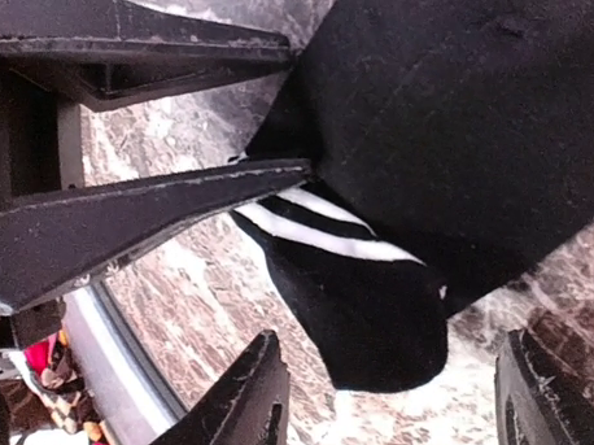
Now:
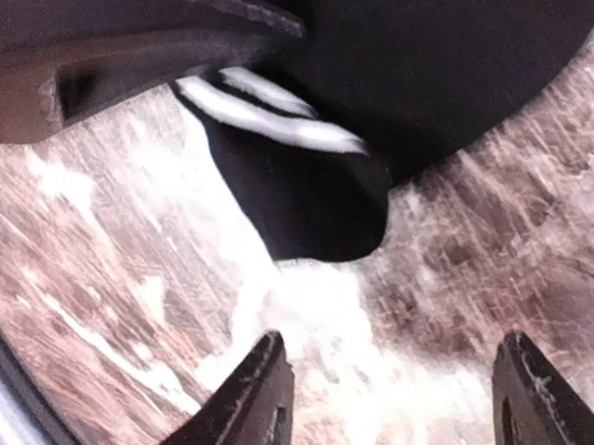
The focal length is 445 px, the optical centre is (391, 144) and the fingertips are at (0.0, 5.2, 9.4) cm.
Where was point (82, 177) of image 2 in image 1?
[197, 259]
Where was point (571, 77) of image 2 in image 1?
out of view
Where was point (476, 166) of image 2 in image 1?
[556, 309]
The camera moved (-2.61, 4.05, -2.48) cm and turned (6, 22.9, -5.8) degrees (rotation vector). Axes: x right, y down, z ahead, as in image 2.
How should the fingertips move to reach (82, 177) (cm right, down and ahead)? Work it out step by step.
Match in image 1: (197, 259)
Lens distortion: too large to triangulate
Estimated depth ≈ 14.6 cm
Right of the camera ≈ -12.2 cm
Down from the camera ≈ 1.3 cm
From the fingertips = (right, down, depth) - fingertips = (-12.2, 1.3, 14.6) - (0.0, 5.2, 9.4) = (-12.2, -3.9, 5.2) cm
Between the fingers? no
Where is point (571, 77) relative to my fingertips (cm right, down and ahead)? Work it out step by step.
Match in image 1: out of view, so can't triangulate
Estimated depth ≈ 10.7 cm
Right of the camera ≈ 4.6 cm
Down from the camera ≈ -1.7 cm
From the fingertips = (right, down, depth) - fingertips = (4.6, -1.7, 10.7) - (0.0, 5.2, 9.4) = (4.6, -6.9, 1.3) cm
Between the fingers? no
